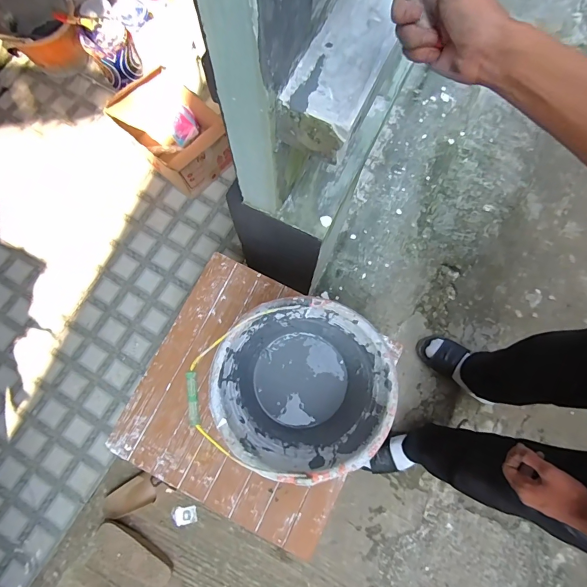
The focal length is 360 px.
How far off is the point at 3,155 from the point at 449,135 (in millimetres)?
1680

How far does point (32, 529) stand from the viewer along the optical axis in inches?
42.75

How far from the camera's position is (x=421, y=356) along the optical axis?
3.963ft

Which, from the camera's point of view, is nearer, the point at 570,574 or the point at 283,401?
the point at 283,401

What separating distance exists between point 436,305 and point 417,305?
2.67 inches

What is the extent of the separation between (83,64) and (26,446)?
4.558 ft

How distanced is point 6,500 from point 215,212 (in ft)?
3.647

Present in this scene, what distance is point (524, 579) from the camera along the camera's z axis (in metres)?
1.068

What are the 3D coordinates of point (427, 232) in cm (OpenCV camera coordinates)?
(47.8, -21.7, 130.0)

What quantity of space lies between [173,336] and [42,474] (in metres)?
0.787

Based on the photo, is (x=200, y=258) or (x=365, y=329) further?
(x=200, y=258)

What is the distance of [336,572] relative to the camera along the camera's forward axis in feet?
3.547

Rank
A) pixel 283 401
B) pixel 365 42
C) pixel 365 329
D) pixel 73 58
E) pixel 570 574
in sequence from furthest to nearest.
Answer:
pixel 73 58
pixel 570 574
pixel 283 401
pixel 365 329
pixel 365 42

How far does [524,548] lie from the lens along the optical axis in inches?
42.78

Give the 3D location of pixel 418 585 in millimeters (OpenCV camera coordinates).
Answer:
(364, 853, 1062)

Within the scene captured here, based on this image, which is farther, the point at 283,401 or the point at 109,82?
the point at 109,82

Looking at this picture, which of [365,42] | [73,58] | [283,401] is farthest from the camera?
[73,58]

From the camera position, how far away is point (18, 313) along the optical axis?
4.064ft

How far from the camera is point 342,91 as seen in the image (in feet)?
1.432

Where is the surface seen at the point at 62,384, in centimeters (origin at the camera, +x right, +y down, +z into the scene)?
(-75.2, 29.6, 118.6)

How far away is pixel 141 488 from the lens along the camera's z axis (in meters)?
1.088

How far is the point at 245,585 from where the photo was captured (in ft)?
3.532

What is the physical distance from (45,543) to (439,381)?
1.302 meters
